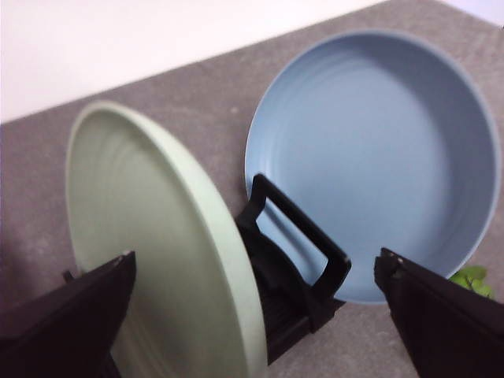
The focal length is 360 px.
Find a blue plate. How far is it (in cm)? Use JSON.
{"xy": [378, 157], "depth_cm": 27.1}
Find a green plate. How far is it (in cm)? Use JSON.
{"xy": [153, 240], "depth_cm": 19.1}
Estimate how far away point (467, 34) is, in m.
0.682
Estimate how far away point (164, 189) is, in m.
0.175
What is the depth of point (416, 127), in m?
0.251
